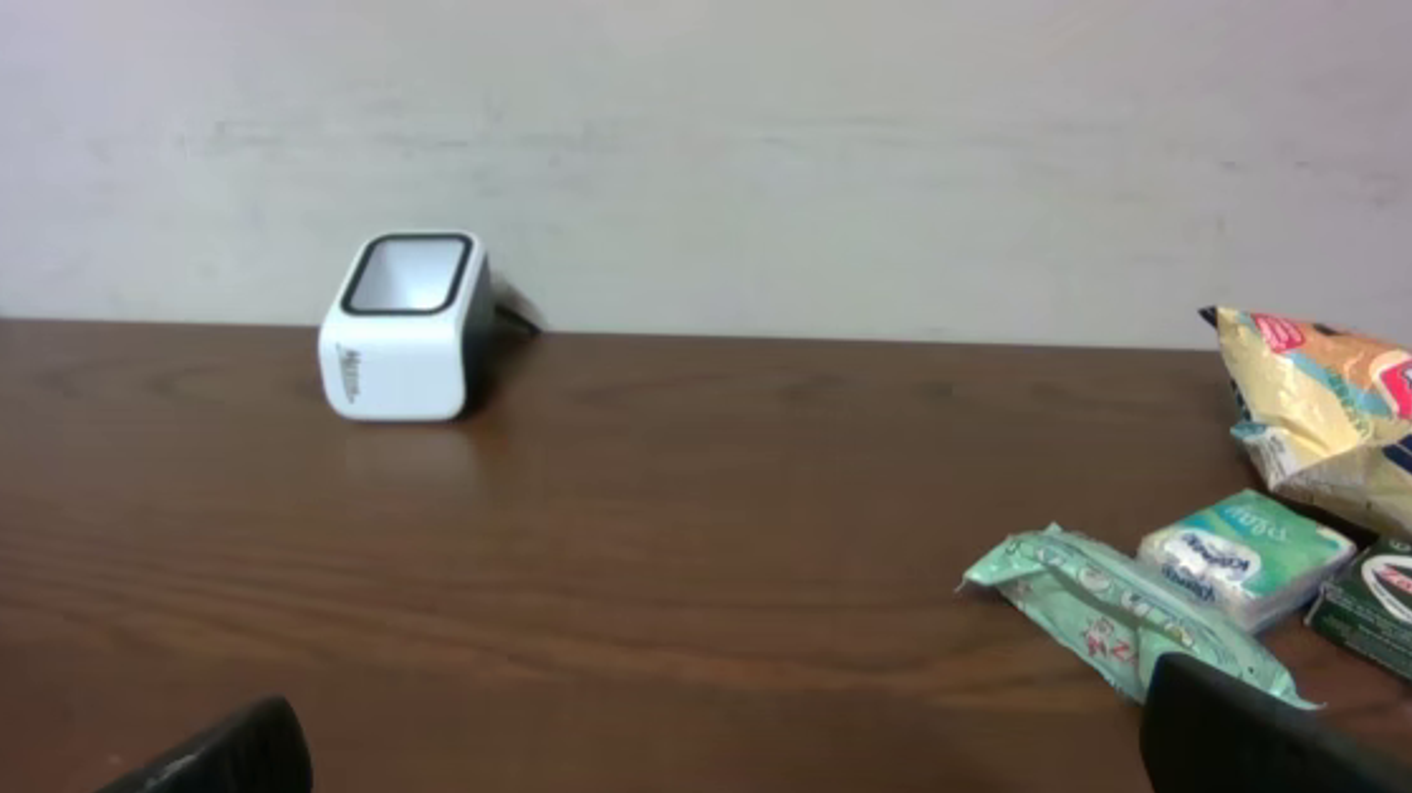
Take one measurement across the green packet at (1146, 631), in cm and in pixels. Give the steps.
Real size ~ 4.2 cm
Edges: (1114, 685), (1173, 587)
Apparent size = sqrt((1173 - 1114)**2 + (685 - 587)**2) = 114 px
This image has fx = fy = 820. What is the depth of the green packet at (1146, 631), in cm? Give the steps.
Depth = focal length * real size / apparent size = 820 * 4.2 / 114 = 30.2 cm
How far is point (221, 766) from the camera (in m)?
0.08
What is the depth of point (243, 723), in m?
0.08
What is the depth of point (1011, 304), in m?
0.57
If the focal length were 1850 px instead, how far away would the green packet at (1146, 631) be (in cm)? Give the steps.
Depth = focal length * real size / apparent size = 1850 * 4.2 / 114 = 68.2 cm
